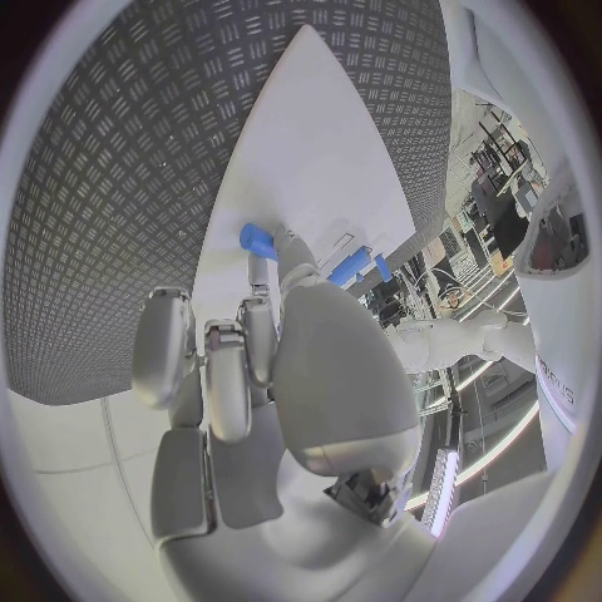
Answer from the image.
What's the distance to the spot at pixel column 383, row 315 from the camera position in inches? Format: JSON
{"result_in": 74.4}
Which of the spot at pixel column 378, row 262 and the spot at pixel column 171, row 179 is at the front, depth-wise? Format: JSON
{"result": "spot at pixel column 171, row 179"}
Depth comparison between the spot at pixel column 314, row 136 and the spot at pixel column 307, row 213: which is farther? Format: JSON
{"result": "spot at pixel column 307, row 213"}
I want the one farther from the camera, the spot at pixel column 266, row 123 or the spot at pixel column 348, row 252. Format: JSON
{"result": "spot at pixel column 348, row 252"}
